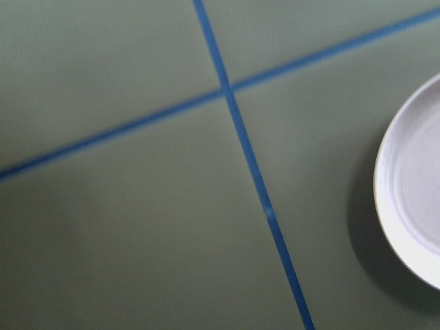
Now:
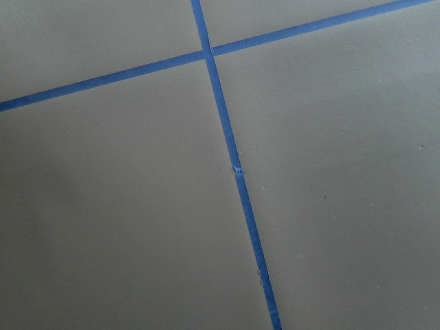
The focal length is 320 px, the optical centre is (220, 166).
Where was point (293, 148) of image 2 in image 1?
[326, 183]
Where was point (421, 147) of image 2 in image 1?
out of view
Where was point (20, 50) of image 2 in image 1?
[37, 106]
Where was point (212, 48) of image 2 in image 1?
[231, 85]
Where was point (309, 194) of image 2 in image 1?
[347, 229]
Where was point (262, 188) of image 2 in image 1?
[297, 227]
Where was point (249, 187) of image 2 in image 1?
[283, 226]
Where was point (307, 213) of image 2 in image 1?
[347, 249]
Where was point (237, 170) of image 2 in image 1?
[268, 210]
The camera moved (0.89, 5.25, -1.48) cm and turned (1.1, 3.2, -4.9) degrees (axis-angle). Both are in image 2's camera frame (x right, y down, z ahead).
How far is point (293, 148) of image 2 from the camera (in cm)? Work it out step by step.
Same point in image 1: (326, 183)
Lens distortion: small
With the camera's turn undone = (326, 183) rotated by (-1.1, -3.2, 4.9) degrees = (305, 197)
Disparity in y = 197 - 148 = 49 px
Pixels from centre = 197 - 166 = 31 px
Depth = (focal length · move down - pixels from centre · move ahead) / disparity = (320 · 5.25 - 31 · (-1.48)) / 49 = (1680 - (-45.88)) / 49 = 1725.88 / 49 = 35.2 cm
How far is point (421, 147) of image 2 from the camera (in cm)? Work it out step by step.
Same point in image 1: out of view, so can't triangulate
Depth by eye ≈ 35.4 cm
